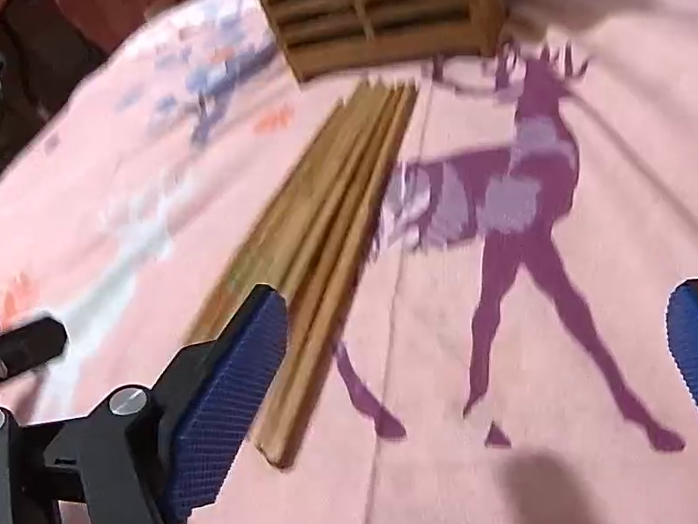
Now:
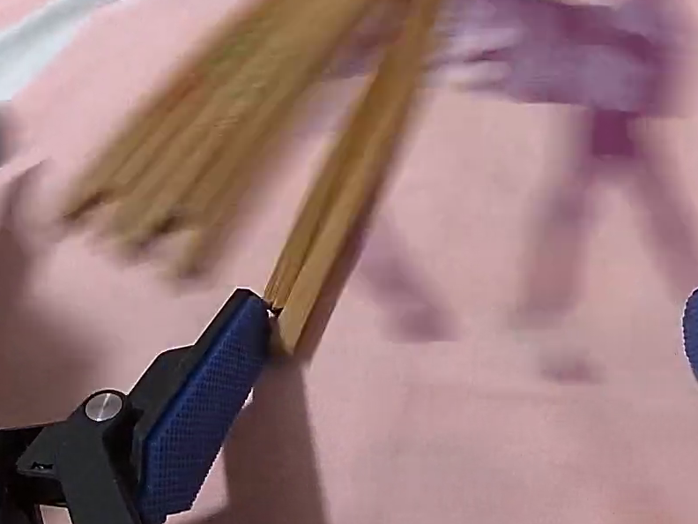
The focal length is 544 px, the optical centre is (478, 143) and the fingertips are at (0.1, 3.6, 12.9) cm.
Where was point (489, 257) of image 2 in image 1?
[424, 371]
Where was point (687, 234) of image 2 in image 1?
[588, 313]
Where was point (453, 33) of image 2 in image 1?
[383, 215]
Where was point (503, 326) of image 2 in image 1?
[443, 418]
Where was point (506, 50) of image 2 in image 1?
[423, 213]
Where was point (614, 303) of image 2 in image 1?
[532, 383]
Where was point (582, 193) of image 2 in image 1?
[493, 306]
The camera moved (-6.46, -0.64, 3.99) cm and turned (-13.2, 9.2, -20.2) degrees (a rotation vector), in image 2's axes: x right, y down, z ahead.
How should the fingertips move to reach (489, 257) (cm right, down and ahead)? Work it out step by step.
Same point in image 1: (424, 371)
Lens distortion: noticeable, but triangulation still works here
With the camera's turn undone = (424, 371) rotated by (13.2, -9.2, 20.2) degrees = (288, 196)
Shift in x = 288 - 489 = -201 px
Pixels from centre = 288 - 478 = -190 px
Depth = (focal length * move right - pixels from centre * move ahead) / shift = (544 * (-6.46) - (-190) * 3.99) / (-201) = (-3514.24 - (-758.1)) / (-201) = -2756.14 / (-201) = 13.7 cm
Right of the camera = (x - centre x) * depth / focal length = (489 - 478) * 13.7 / 544 = 0.3 cm
Down from the camera = (y - centre y) * depth / focal length = (257 - 143) * 13.7 / 544 = 2.9 cm
Offset = (right, down, depth) - fingertips = (0.3, 2.9, 13.7) - (0.1, 3.6, 12.9) = (0.2, -0.7, 0.8) cm
Between the fingers? maybe
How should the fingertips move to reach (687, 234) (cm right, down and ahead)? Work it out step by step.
Same point in image 1: (588, 313)
Lens distortion: noticeable, but triangulation still works here
With the camera's turn undone = (588, 313) rotated by (13.2, -9.2, 20.2) degrees = (457, 194)
Shift in x = 457 - 687 = -230 px
Pixels from centre = 457 - 478 = -21 px
Depth = (focal length * move right - pixels from centre * move ahead) / shift = (544 * (-6.46) - (-21) * 3.99) / (-230) = (-3514.24 - (-83.79)) / (-230) = -3430.45 / (-230) = 14.9 cm
Right of the camera: about 6.1 cm
Down from the camera: about 2.7 cm
Offset = (right, down, depth) - fingertips = (6.1, 2.7, 14.9) - (0.1, 3.6, 12.9) = (6.0, -0.9, 2.0) cm
Between the fingers? no
